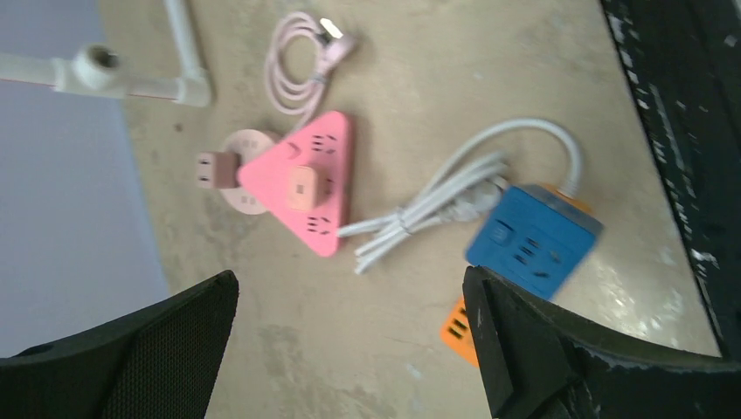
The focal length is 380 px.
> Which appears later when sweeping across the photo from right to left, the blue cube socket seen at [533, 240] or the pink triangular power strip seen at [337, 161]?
The pink triangular power strip
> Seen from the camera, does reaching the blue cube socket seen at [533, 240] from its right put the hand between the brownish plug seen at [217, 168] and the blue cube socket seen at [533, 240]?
No
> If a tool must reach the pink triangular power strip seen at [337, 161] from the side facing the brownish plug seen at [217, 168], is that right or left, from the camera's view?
Left
